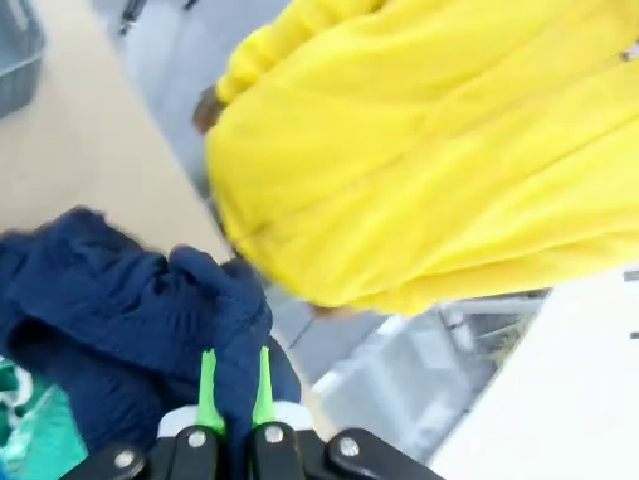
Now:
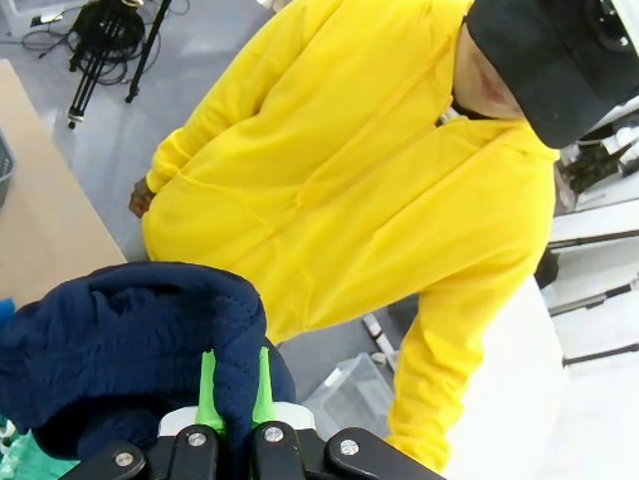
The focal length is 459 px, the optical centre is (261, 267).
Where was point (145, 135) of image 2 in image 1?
[205, 46]
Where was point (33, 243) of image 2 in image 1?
[68, 151]
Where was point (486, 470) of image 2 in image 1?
[552, 450]
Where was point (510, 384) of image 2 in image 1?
[584, 358]
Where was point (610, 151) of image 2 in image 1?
out of view
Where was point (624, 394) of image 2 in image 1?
out of view
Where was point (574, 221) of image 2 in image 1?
out of view
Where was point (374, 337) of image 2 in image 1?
hidden
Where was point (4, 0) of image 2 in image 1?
out of view
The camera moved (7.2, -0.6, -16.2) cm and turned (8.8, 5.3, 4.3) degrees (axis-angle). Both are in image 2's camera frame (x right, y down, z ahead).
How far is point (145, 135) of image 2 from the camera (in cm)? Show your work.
Same point in image 1: (205, 46)
Lens distortion: too large to triangulate
Depth by eye ≈ 186.8 cm
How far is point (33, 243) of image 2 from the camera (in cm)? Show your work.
Same point in image 1: (68, 151)
Lens distortion: too large to triangulate
Depth by eye ≈ 68.3 cm
